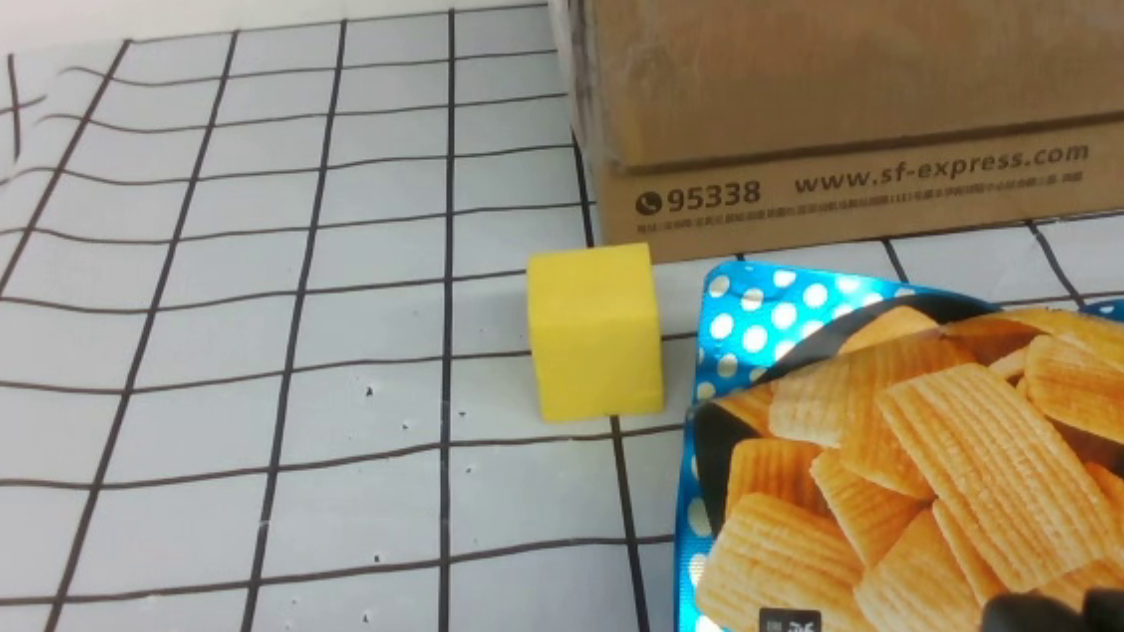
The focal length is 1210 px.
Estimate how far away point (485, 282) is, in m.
0.400
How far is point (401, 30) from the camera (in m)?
0.546
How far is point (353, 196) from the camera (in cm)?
44.4
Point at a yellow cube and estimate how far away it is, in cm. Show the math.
Location: (592, 300)
Edges: (586, 249), (603, 413)
Size in pixels = sqrt((603 - 586)^2 + (413 - 249)^2) = 165 px
Real size: about 4.8 cm
Depth = focal length * real size / size in pixels = 1210 * 4.8 / 165 = 35.2 cm
